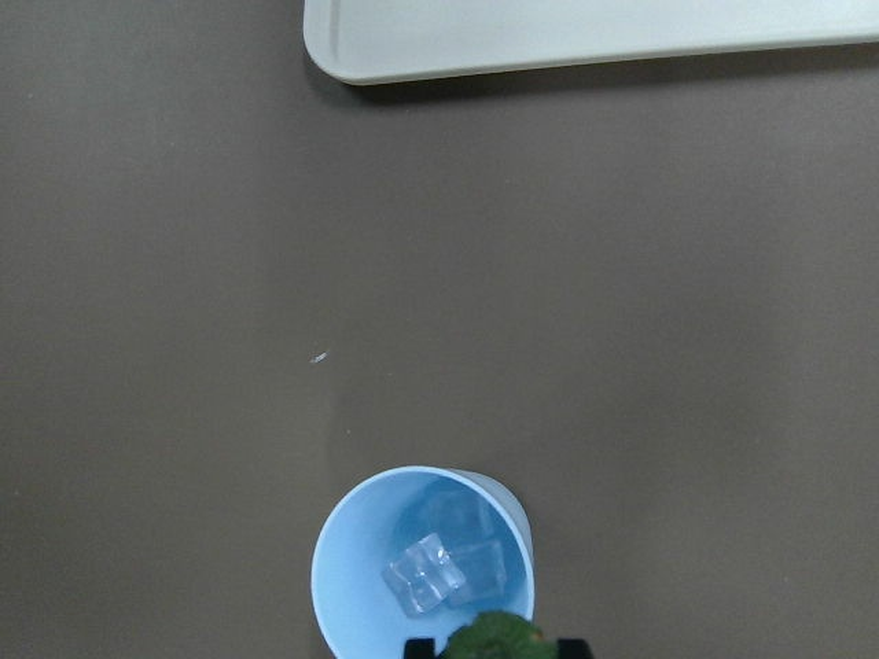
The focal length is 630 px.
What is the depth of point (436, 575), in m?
0.27
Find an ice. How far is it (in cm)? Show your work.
Pixel: (422, 577)
Opposite edges: (406, 550), (439, 602)
Size in the image = √((439 - 406)² + (602 - 550)²) = 62 px
Real size ≈ 2.7 cm
Distance = focal length · real size / size in the image = 630 · 2.7 / 62 = 27.4 cm
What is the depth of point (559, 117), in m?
0.30
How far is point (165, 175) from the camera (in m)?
0.36
